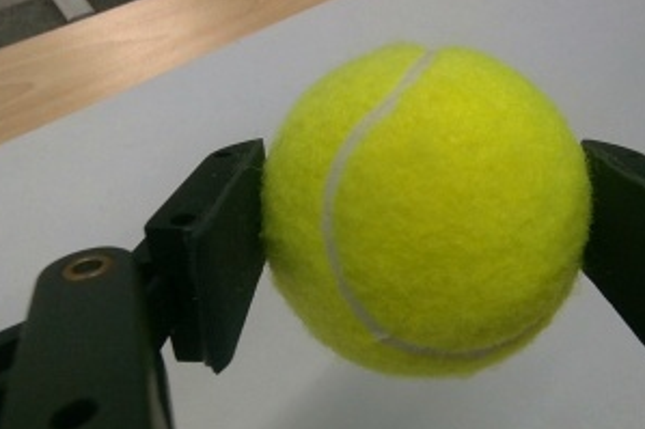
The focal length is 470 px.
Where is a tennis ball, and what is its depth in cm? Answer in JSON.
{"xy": [428, 208], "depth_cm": 8.3}
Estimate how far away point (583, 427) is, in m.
0.19
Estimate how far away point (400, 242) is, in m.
0.08
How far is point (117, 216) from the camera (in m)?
0.21
